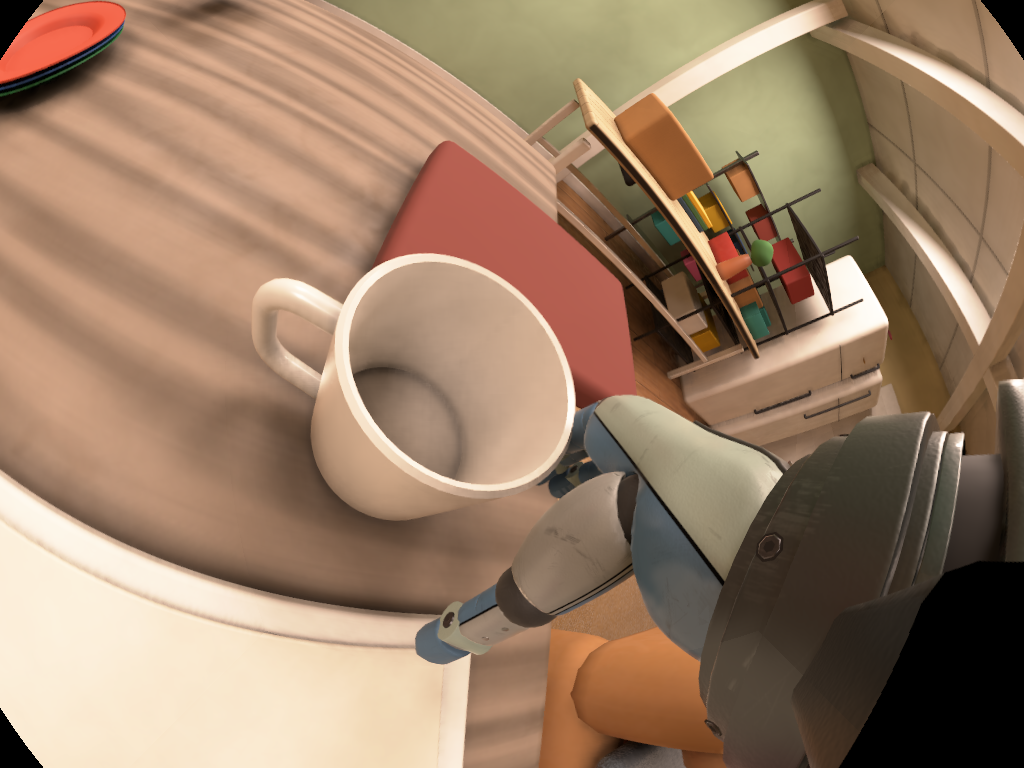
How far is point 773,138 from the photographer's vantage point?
1894 millimetres

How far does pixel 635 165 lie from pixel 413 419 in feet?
4.771

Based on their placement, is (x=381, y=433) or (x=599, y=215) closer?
(x=381, y=433)

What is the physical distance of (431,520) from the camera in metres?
0.188

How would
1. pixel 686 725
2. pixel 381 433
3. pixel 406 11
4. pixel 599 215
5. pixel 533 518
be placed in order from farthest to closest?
pixel 599 215 → pixel 406 11 → pixel 686 725 → pixel 533 518 → pixel 381 433

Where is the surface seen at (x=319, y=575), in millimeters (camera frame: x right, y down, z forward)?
(-89, 89, 137)

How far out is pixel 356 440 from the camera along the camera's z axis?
9.4cm

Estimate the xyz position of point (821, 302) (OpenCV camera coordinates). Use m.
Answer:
(2.346, -0.618, 2.021)

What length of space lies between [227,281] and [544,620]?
0.204m

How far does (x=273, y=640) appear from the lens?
95 millimetres

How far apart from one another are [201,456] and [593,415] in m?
0.162

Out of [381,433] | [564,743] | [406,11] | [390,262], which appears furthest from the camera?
[406,11]

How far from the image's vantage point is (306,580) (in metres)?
0.131

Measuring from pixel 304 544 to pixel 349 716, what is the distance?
8.3cm

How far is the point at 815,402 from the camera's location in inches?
93.01

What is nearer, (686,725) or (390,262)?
(390,262)

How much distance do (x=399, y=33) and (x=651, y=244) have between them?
2576mm

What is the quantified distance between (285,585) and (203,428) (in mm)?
79

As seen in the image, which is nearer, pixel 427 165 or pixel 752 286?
pixel 427 165

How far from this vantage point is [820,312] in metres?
2.013

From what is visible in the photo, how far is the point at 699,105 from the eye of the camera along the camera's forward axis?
185.6 centimetres

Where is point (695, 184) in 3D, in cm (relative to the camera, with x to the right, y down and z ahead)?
(85.9, -93.4, 138.4)

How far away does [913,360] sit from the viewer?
6.897ft
